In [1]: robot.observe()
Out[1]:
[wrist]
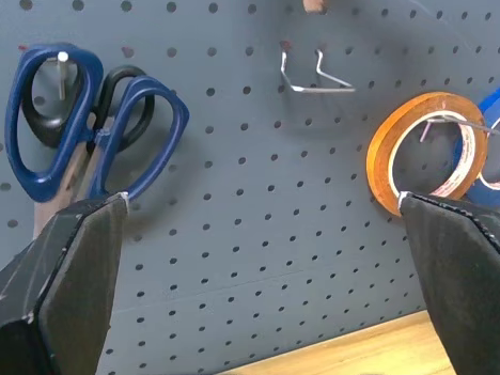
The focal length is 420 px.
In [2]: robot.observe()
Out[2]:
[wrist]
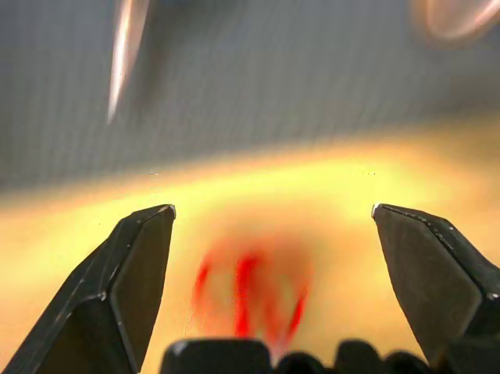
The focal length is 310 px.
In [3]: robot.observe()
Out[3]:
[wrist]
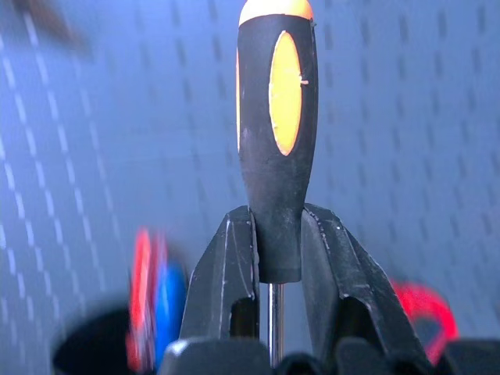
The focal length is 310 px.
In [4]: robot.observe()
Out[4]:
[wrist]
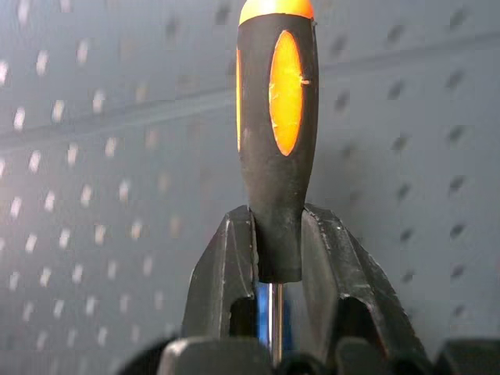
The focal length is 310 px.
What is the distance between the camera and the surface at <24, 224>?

~6.7 inches

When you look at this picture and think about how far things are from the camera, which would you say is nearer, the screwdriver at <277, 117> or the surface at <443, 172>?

The screwdriver at <277, 117>

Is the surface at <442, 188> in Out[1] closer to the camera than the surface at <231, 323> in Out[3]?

No

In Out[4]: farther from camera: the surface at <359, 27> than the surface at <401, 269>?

No

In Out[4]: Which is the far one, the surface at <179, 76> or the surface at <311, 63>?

The surface at <179, 76>

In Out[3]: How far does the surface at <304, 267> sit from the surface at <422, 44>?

~7.8 inches

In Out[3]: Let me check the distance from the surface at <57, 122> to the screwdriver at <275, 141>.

~8.0 inches

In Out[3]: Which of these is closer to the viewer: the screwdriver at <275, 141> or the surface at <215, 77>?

The screwdriver at <275, 141>

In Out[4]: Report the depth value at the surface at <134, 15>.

~5.5 inches

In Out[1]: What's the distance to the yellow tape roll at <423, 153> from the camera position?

~13.8 inches

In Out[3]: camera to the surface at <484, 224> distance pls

~9.5 inches

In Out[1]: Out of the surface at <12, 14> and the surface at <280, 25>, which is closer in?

The surface at <12, 14>

